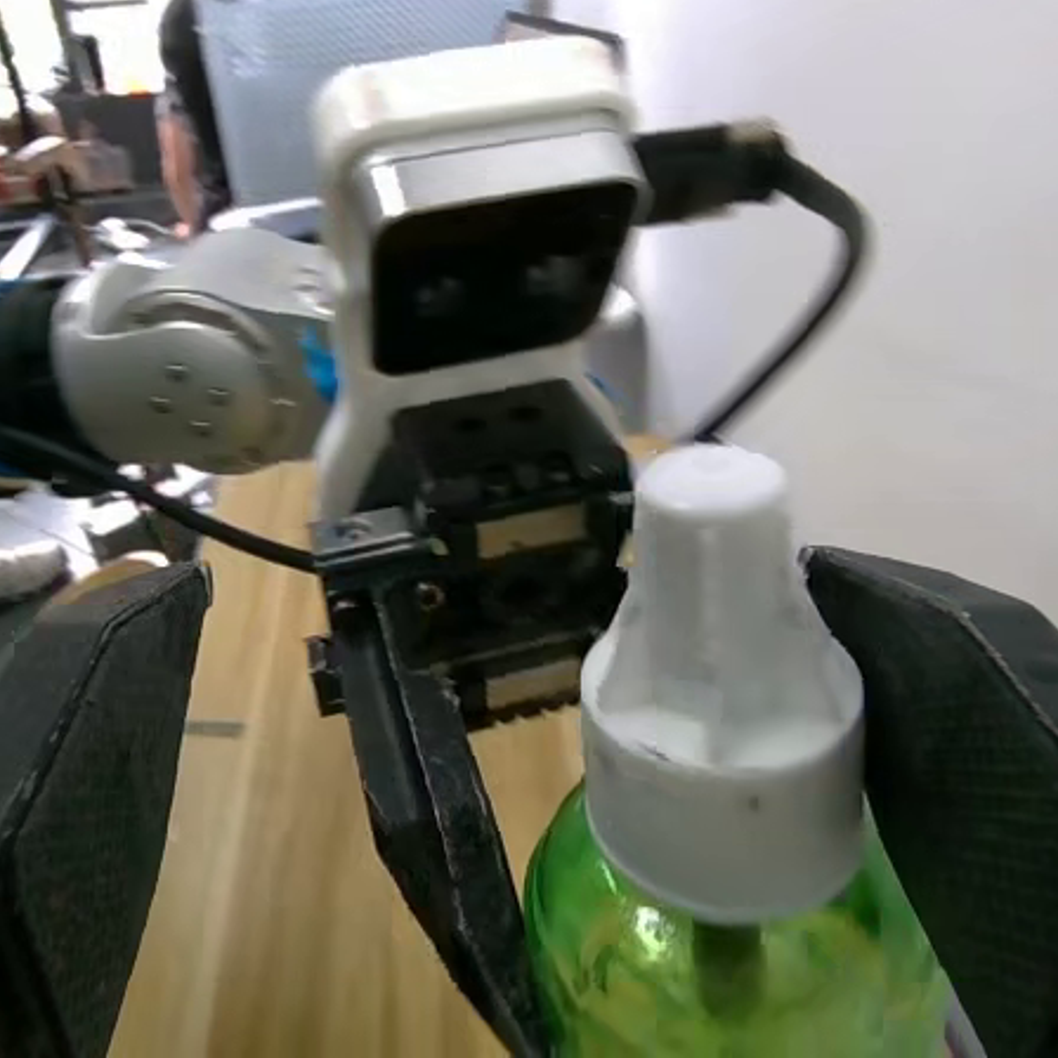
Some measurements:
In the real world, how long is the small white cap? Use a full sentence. Taking its longest dimension, the small white cap measures about 4.3 cm.
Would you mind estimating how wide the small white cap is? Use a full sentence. The width of the small white cap is 2.5 cm.
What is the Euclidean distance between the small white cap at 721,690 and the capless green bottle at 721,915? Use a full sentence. The real-world distance between the small white cap at 721,690 and the capless green bottle at 721,915 is approximately 2.1 cm.
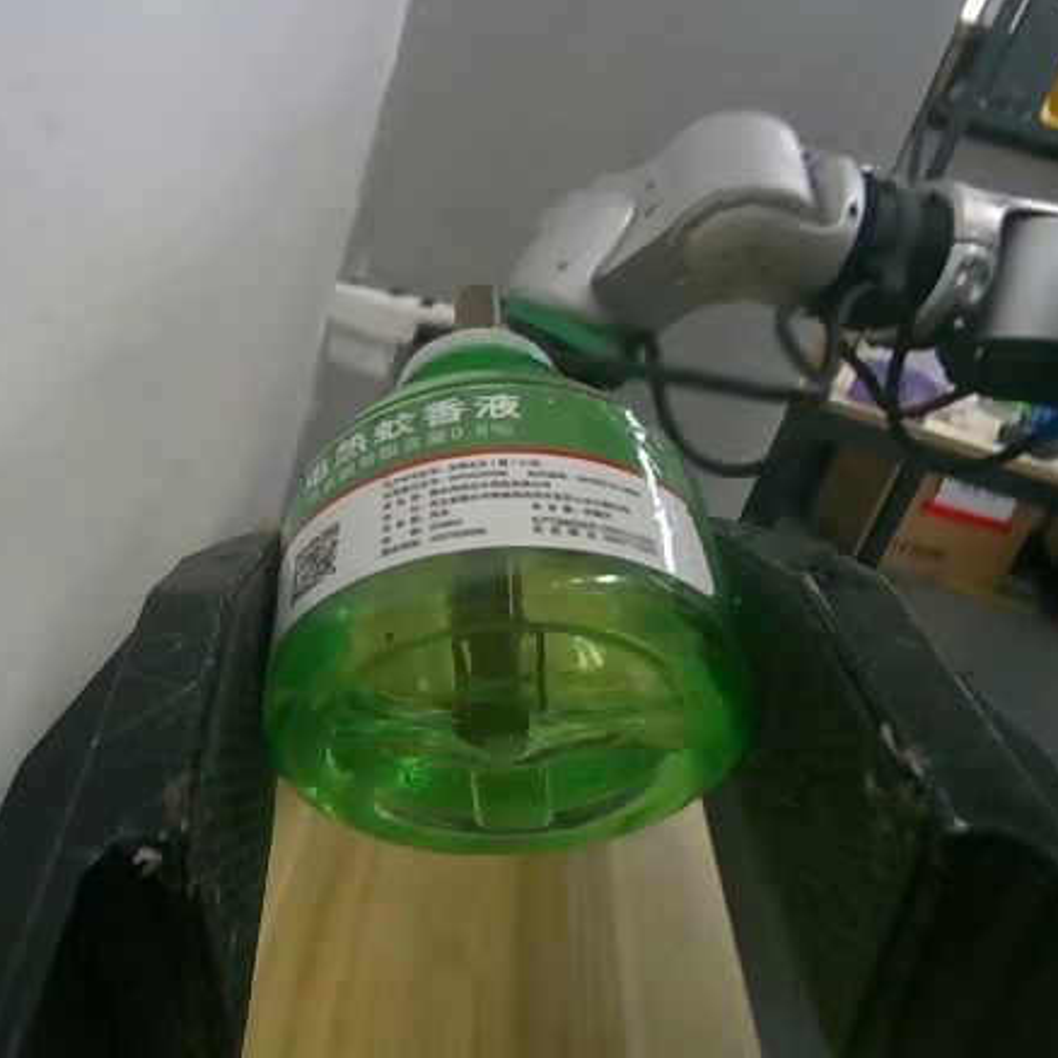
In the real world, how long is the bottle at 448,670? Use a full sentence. Taking its longest dimension, the bottle at 448,670 measures about 5.7 cm.
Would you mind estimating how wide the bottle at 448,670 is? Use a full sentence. The width of the bottle at 448,670 is 3.7 cm.
